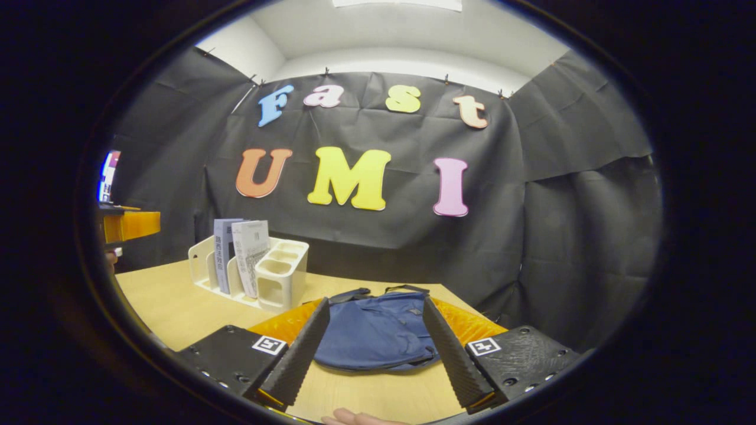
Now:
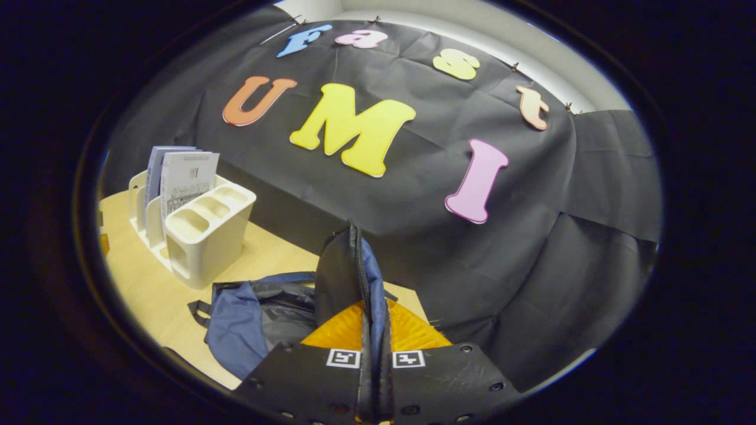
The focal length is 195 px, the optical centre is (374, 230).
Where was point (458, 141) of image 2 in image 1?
[426, 165]
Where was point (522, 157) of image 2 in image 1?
[477, 156]
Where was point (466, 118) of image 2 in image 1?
[425, 144]
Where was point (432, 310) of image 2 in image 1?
[462, 294]
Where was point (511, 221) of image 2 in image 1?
[489, 206]
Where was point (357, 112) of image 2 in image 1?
[350, 167]
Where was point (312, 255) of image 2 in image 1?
[354, 280]
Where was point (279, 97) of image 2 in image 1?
[283, 167]
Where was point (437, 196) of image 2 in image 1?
[427, 207]
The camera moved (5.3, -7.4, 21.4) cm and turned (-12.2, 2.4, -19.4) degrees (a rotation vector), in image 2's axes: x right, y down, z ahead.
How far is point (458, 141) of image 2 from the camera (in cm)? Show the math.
Match in image 1: (426, 165)
Lens distortion: too large to triangulate
Depth by eye: about 53.6 cm
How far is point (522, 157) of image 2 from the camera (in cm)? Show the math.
Match in image 1: (477, 156)
Lens distortion: too large to triangulate
Depth by eye: about 50.0 cm
